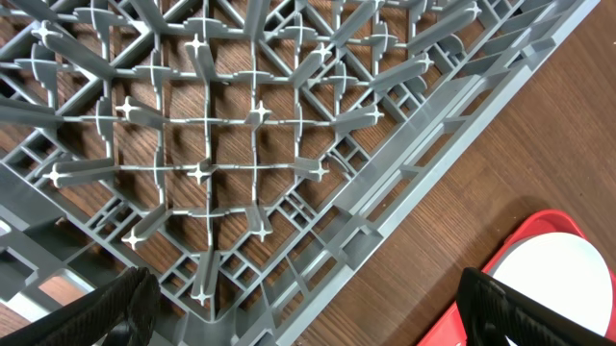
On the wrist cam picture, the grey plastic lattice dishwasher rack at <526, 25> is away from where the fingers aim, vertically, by 7.0 cm up.
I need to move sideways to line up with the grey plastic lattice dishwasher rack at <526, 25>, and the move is 19.8 cm right.
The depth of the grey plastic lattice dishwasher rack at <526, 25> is 27.8 cm.
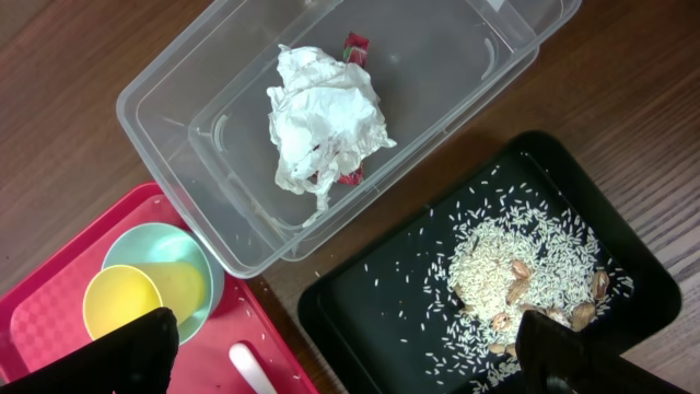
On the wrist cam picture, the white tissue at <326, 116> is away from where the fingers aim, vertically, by 0.5 cm up.
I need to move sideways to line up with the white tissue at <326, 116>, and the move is 1.9 cm left.
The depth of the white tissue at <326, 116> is 31.2 cm.
